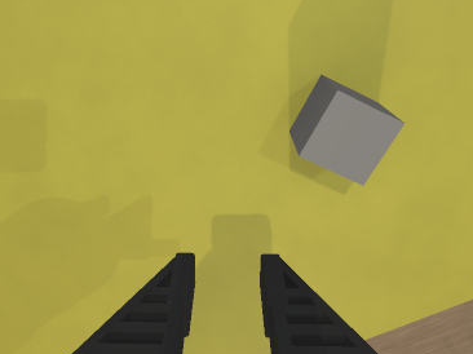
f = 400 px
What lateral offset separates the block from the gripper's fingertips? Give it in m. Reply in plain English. Seen from the wrist camera, the block is offset from the fingertips by 0.054 metres right.
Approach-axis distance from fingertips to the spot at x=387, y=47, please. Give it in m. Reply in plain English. Along the gripper's pointing direction, the spot at x=387, y=47 lies ahead of the fingertips by 0.117 metres.
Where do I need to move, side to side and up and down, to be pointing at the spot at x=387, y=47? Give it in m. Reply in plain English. Before approaching the spot at x=387, y=47, the arm must first move 0.083 metres right and 0.048 metres up.
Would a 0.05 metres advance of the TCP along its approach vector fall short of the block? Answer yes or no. Yes
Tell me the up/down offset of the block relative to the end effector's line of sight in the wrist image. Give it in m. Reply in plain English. In the eye-in-hand camera, the up/down gap between the gripper's aim and the block is 0.013 metres up.
